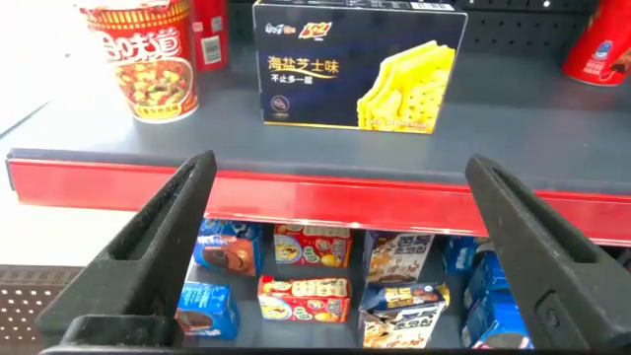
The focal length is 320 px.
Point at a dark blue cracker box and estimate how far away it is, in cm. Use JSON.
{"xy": [207, 314], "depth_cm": 47.9}
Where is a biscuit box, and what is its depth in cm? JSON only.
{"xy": [356, 57], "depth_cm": 24.6}
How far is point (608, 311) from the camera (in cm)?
6.6
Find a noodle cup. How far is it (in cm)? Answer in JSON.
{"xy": [141, 29], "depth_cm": 23.7}
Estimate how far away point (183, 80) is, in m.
0.279
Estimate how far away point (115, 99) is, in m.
0.321
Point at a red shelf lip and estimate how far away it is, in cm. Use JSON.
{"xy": [401, 206], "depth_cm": 23.9}
